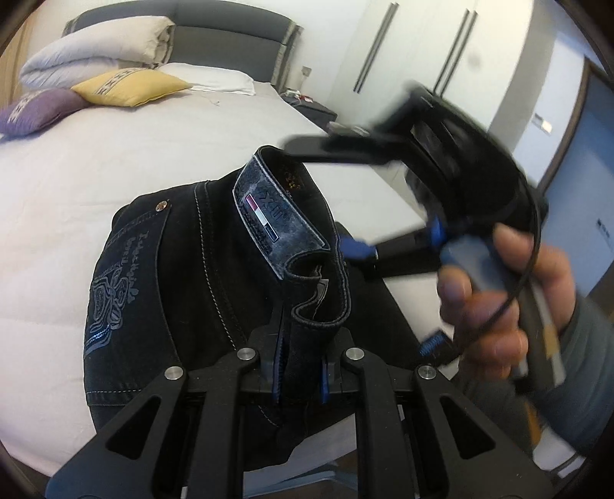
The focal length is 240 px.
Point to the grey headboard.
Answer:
(230, 34)

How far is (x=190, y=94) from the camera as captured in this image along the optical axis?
88.1 centimetres

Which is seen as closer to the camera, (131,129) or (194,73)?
(131,129)

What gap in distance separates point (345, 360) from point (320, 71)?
2.563 metres

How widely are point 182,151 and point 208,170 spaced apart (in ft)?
0.358

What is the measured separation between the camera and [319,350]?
0.276ft

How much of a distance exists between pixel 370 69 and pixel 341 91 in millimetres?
424

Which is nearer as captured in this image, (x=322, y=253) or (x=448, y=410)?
(x=448, y=410)

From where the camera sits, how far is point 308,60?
5.714 ft

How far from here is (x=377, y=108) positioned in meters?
1.603

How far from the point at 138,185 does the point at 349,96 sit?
7.092 feet

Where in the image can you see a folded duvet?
(100, 53)

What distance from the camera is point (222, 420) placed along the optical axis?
47 millimetres

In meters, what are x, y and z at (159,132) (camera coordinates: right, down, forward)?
(-0.368, -0.306, 0.475)

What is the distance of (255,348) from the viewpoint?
8.5 cm

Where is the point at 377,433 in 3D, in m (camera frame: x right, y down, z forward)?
(0.018, 0.045, 0.044)

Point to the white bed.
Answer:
[96, 153]

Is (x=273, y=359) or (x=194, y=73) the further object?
(x=194, y=73)

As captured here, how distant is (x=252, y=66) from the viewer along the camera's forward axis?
4.764 ft

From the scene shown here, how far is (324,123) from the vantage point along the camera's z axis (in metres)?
1.847
